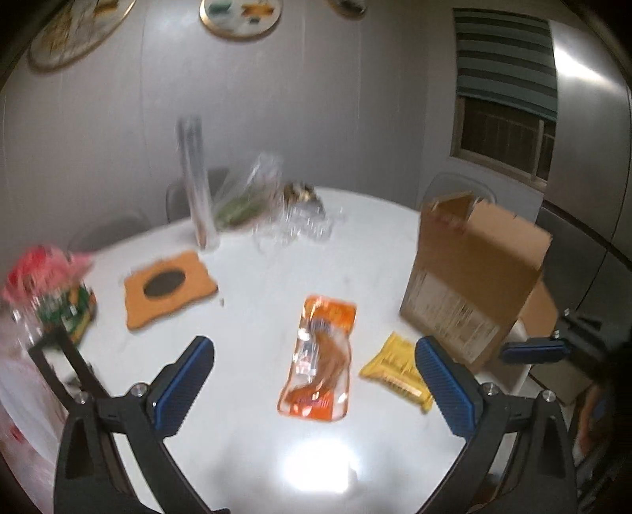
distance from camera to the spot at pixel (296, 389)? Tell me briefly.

Estimated at 10.1 in.

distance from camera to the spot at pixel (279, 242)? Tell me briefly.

Estimated at 21.3 in.

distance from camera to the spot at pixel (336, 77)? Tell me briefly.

Estimated at 41.3 in.

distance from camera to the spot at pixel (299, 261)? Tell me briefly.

Estimated at 18.8 in.

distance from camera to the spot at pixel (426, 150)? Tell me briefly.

Estimated at 68.3 in.

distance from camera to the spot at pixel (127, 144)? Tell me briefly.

Estimated at 27.0 in.

